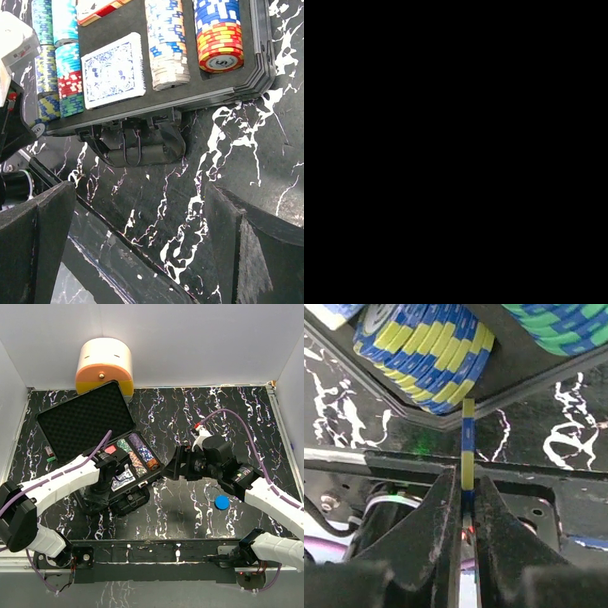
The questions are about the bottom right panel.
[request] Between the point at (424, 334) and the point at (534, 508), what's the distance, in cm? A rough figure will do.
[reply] That's roughly 18cm.
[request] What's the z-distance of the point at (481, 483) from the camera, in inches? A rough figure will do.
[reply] Approximately 5in.
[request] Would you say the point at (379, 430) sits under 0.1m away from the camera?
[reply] no
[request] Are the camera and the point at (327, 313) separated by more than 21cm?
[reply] no
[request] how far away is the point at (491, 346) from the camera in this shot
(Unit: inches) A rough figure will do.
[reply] Looks like 5in.
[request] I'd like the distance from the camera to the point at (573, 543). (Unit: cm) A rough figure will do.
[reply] Somewhere near 31cm.
